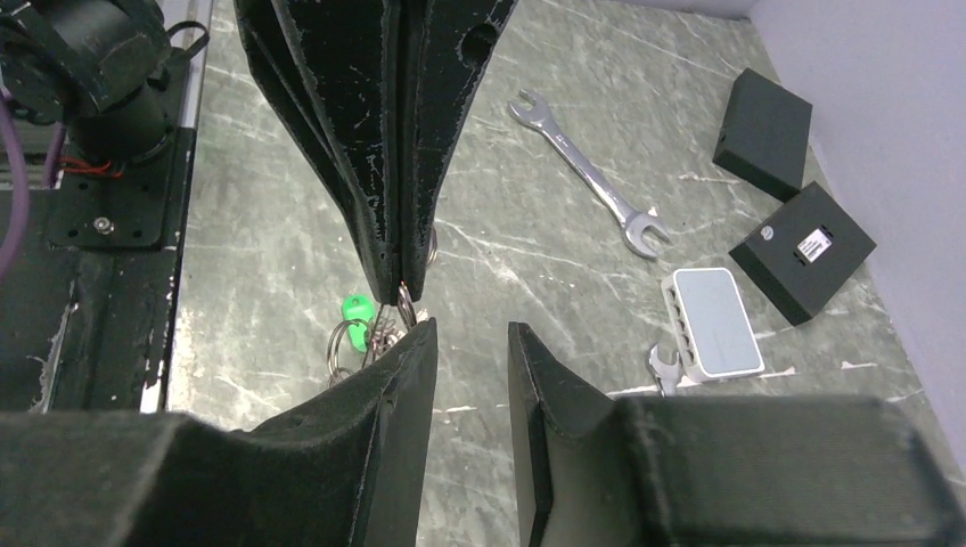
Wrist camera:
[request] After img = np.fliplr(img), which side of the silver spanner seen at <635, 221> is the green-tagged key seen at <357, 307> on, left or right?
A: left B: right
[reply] B
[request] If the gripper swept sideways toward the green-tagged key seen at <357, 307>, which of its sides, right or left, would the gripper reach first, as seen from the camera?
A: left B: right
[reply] B
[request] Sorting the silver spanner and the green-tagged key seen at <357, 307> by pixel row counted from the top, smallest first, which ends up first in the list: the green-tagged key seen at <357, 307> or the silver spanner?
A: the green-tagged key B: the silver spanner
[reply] B
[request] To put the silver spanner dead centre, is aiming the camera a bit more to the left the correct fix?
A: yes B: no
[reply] B
